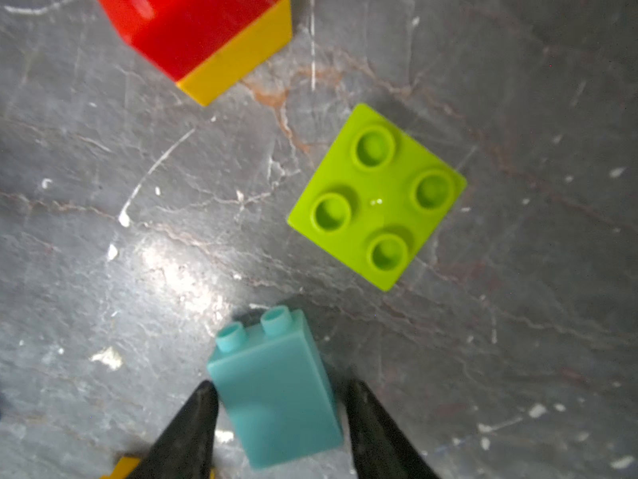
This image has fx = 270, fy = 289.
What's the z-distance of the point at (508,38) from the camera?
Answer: Looks like 81 mm.
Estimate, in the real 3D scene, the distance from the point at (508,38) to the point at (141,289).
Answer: Around 132 mm, point to point.
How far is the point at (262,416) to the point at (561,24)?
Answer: I get 133 mm.
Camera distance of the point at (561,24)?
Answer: It's 81 mm away.
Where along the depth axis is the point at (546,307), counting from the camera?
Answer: Close to 97 mm.
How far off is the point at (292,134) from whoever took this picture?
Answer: Depth: 81 mm.
